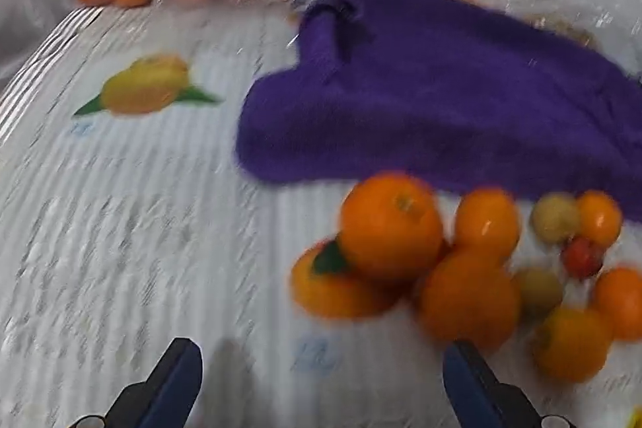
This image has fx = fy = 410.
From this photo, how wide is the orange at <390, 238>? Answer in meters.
0.039 meters.
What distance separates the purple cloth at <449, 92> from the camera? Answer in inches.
10.0 inches.
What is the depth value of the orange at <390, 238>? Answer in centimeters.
14.4 centimeters.
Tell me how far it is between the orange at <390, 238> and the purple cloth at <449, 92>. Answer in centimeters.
15.9 centimeters.
